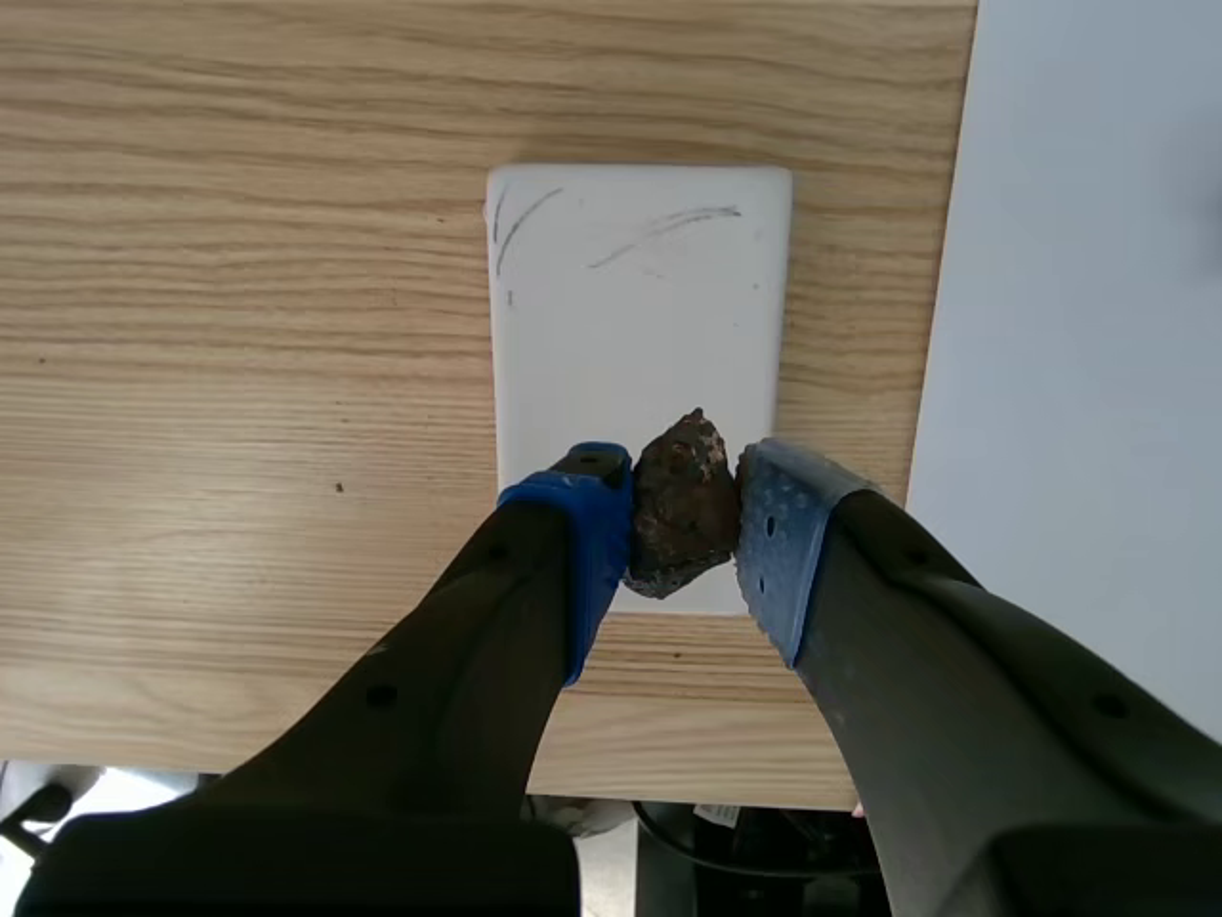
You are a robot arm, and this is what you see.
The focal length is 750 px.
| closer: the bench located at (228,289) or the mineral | mineral |
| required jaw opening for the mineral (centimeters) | 1.9 |
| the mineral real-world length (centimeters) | 3.3 |
